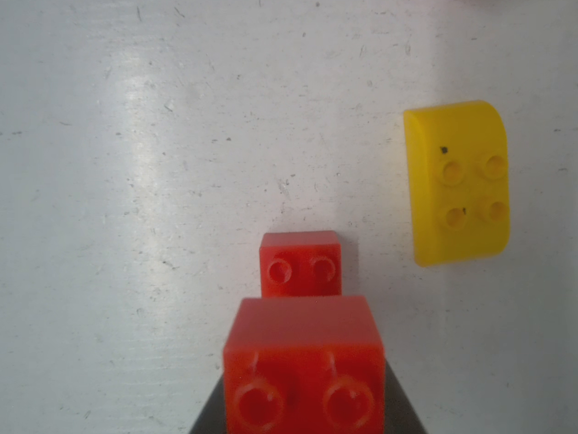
In 'the red brick at <303, 337> is ___ the camera than the loose yellow brick at <457, 184>', which phrase, farther from or closer to, would make the sentence right?
Answer: closer to
Imagine looking back at the camera from the far side of the scene. Would the loose yellow brick at <457, 184> be on your right or left compared to the red brick at <303, 337>?
Answer: left
Seen from the camera, which direction should I sweep my arm to get from the red brick at <303, 337> over to the loose yellow brick at <457, 184>: right or left?
Answer: right
After turning the picture upside down, would the loose yellow brick at <457, 184> end up nearer the top edge than the red brick at <303, 337>?
Answer: no
When rendering a z-buffer whose values increase with distance from the camera, which has the larger value, the loose yellow brick at <457, 184> or the red brick at <303, 337>?
Answer: the loose yellow brick
